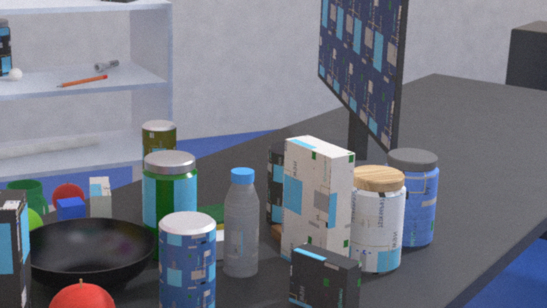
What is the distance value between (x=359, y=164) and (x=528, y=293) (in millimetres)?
1320

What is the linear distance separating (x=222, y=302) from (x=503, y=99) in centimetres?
130.2

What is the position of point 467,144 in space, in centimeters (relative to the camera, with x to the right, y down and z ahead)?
(39.7, -1.9, 176.8)

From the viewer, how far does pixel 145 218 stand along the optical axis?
1167 millimetres

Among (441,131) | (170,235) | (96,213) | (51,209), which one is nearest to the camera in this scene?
(170,235)

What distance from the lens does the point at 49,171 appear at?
1932 mm

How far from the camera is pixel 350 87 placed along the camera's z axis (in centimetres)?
158.1

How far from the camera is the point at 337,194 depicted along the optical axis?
3.626 ft

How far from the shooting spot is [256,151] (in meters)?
1.673

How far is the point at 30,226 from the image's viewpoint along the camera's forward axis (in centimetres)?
116.0

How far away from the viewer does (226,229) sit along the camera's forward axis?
113.1 cm

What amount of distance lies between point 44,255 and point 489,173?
2.753 feet

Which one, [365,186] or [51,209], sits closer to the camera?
[365,186]

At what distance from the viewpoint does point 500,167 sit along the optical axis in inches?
64.22

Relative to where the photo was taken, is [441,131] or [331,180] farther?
[441,131]

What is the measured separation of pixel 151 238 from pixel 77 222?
11.5cm

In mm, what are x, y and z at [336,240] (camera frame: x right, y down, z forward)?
(82, 112, 1127)

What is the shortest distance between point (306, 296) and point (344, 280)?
0.217 ft

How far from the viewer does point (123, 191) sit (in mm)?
1438

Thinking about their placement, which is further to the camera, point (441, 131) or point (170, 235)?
point (441, 131)

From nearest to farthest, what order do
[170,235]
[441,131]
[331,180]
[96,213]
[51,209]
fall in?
[170,235]
[331,180]
[96,213]
[441,131]
[51,209]

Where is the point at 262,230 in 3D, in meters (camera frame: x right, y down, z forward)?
(-0.017, 0.115, 1.296)

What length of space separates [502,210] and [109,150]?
1029 mm
